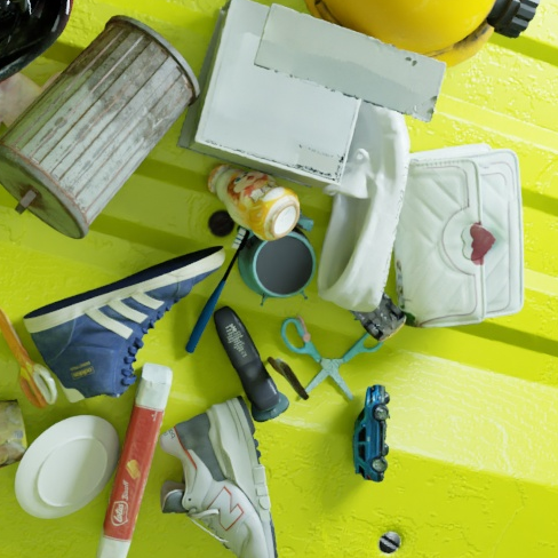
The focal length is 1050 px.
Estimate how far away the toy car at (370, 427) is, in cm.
126.4
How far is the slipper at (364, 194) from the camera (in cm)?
116.4
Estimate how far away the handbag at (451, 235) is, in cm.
120.7
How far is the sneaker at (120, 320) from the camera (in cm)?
115.8
